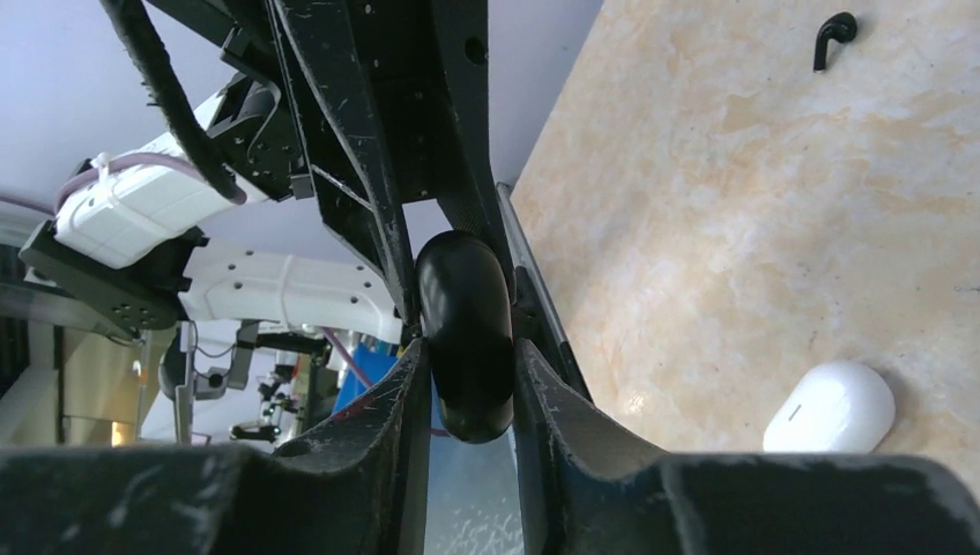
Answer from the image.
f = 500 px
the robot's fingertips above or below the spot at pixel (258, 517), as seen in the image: above
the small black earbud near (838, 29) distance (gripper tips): 11.3 inches
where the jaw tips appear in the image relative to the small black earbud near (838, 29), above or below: below
